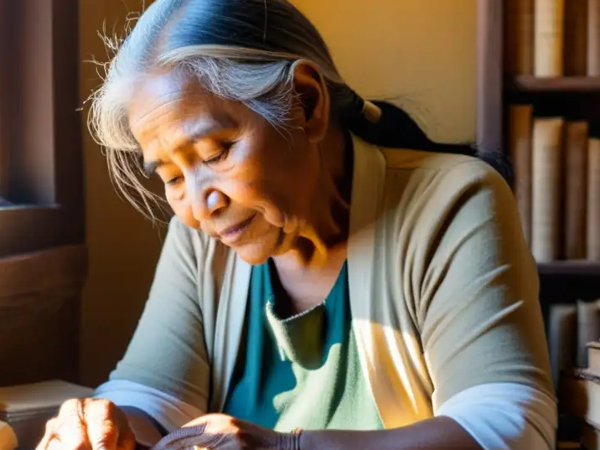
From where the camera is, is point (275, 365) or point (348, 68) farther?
point (348, 68)

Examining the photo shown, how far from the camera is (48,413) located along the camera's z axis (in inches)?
53.4

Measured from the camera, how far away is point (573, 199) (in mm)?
2036

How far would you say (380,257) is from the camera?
131 centimetres

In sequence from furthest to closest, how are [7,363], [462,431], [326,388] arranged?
[7,363] > [326,388] > [462,431]

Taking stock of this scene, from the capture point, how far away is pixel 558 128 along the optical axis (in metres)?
2.03

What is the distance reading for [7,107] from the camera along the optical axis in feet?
6.18

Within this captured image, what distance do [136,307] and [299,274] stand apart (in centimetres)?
91

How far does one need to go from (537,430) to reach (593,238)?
104cm

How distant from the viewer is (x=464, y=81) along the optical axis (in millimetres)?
2237

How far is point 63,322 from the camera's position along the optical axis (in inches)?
78.3

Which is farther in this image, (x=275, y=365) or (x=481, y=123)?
(x=481, y=123)

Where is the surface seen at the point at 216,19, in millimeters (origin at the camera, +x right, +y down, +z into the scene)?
(-104, -255, 1206)

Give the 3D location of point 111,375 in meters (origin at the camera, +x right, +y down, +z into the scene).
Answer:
(-0.28, 0.22, 1.41)

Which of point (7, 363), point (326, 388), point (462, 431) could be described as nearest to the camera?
point (462, 431)

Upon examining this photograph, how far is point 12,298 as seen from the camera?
1.71 metres

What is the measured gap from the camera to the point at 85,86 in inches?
83.5

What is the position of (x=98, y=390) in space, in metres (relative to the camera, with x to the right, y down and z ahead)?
(-0.29, 0.24, 1.40)

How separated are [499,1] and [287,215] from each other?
3.14 ft

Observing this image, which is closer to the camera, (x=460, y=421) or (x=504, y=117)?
(x=460, y=421)

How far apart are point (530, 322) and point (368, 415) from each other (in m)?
0.28

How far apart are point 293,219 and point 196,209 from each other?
13 cm

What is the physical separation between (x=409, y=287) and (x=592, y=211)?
902mm
